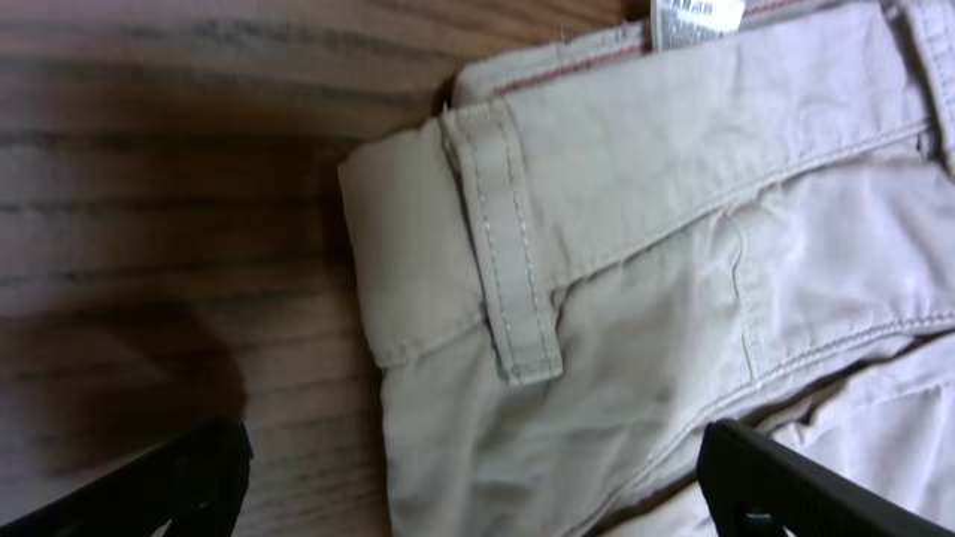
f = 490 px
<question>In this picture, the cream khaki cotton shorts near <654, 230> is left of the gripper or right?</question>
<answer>Right for the cream khaki cotton shorts near <654, 230>.</answer>
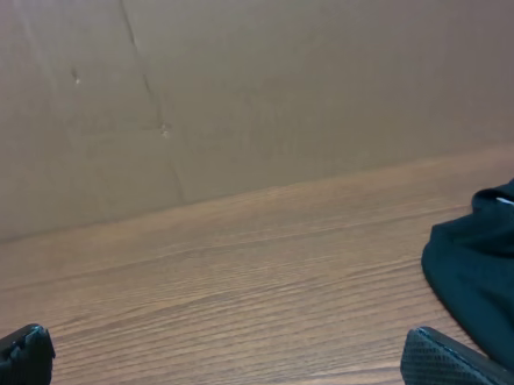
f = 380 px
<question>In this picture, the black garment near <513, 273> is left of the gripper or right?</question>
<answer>Right for the black garment near <513, 273>.</answer>
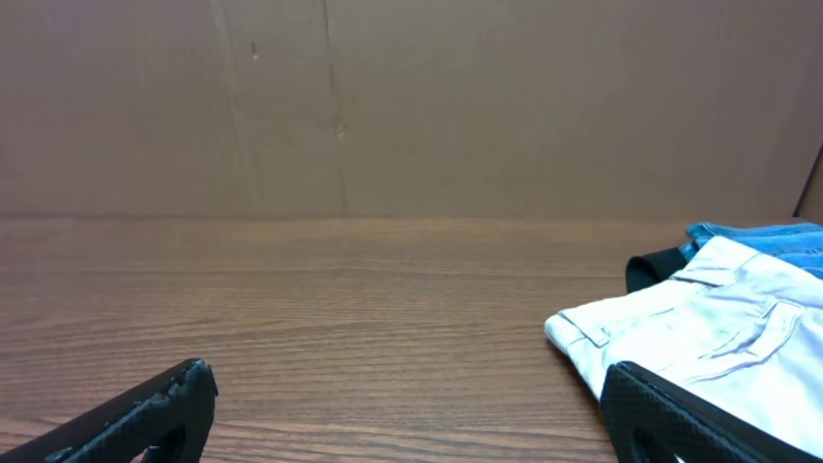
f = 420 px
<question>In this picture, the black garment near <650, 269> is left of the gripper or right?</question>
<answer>Right for the black garment near <650, 269>.</answer>
